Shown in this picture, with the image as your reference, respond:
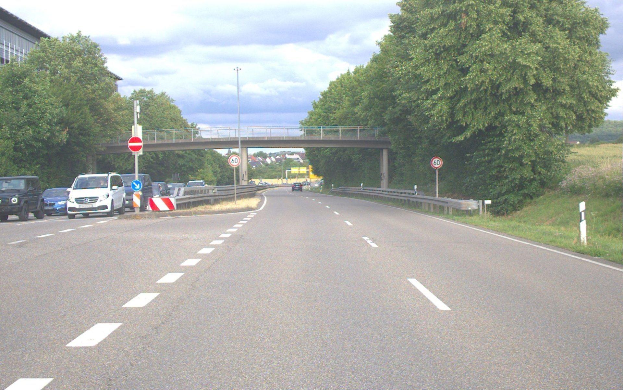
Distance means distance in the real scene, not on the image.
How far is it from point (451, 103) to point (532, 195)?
5293 millimetres

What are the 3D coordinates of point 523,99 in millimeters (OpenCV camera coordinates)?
(8952, -3811, 46559)

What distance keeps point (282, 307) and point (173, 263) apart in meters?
7.22

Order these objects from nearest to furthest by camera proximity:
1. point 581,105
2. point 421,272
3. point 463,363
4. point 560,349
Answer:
point 463,363, point 560,349, point 421,272, point 581,105

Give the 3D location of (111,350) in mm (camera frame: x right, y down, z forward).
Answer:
(-1740, 1395, 9791)

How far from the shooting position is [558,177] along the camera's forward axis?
47221 mm

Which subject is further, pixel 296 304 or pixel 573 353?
pixel 296 304

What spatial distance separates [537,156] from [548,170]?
1.29m

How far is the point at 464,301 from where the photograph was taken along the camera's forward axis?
13992 mm

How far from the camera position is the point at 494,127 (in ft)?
156

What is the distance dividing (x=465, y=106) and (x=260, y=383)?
41223mm

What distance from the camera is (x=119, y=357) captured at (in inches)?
369

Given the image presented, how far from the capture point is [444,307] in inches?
517

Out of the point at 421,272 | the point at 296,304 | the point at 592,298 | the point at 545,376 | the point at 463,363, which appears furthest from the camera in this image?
the point at 421,272

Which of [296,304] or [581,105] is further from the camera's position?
[581,105]

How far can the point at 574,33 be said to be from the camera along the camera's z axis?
152 ft

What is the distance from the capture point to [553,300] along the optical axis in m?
14.1

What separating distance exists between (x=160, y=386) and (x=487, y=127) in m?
40.3

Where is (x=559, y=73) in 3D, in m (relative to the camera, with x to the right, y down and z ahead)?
(10.40, -4.86, 46.30)

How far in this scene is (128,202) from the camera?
49310 millimetres

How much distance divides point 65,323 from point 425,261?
386 inches

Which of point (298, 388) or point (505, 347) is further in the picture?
point (505, 347)

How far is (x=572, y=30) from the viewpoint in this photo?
4967 centimetres
